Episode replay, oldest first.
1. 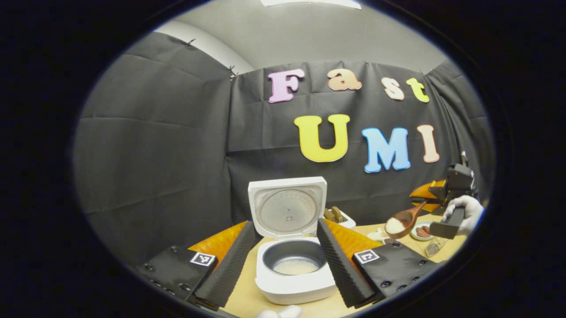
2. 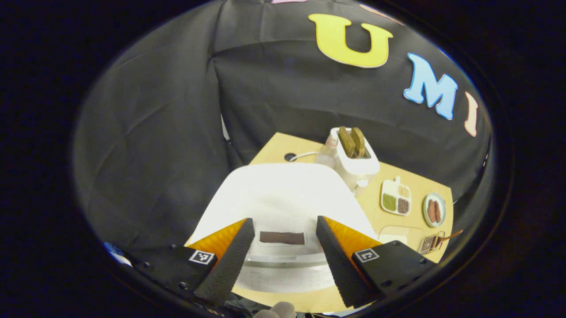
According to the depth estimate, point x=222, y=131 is 82.2 cm from the camera.
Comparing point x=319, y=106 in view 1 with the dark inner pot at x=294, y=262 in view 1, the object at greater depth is point x=319, y=106 in view 1.
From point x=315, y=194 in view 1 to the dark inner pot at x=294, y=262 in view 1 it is 36.3 cm.
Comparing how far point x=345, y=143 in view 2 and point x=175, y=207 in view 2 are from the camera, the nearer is point x=345, y=143 in view 2.
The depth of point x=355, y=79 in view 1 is 80.0 cm.
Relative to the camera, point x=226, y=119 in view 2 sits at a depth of 84.6 cm.
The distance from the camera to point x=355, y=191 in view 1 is 82.4 cm.
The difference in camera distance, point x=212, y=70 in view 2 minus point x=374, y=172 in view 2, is 18.1 cm.
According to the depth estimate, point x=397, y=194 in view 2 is 44.8 cm from the camera.
